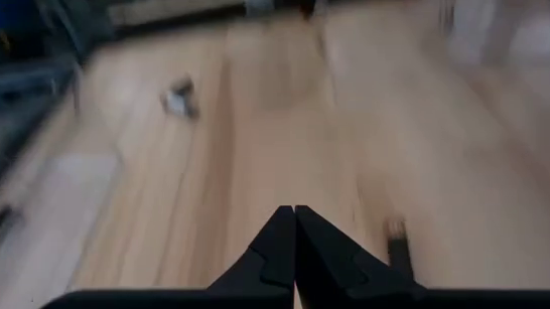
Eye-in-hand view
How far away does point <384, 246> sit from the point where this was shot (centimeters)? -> 23.5 cm
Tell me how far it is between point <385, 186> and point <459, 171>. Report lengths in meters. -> 0.062 m
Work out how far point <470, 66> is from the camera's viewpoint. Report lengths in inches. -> 14.7 in
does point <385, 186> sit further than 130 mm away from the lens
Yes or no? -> yes
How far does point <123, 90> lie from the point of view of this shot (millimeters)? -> 461 mm
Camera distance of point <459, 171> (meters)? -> 0.273 m
